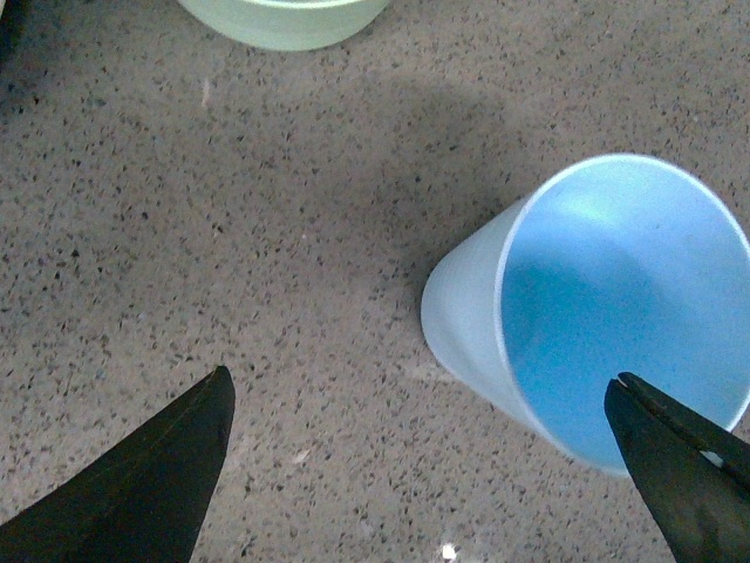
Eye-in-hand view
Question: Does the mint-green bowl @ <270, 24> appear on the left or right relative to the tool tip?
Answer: Pretty sure it's left.

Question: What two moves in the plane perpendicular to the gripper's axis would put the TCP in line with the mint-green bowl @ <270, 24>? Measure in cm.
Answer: It's 4.3 cm left and 6.8 cm up.

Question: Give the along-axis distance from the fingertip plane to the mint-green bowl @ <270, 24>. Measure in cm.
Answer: 10.0 cm forward.

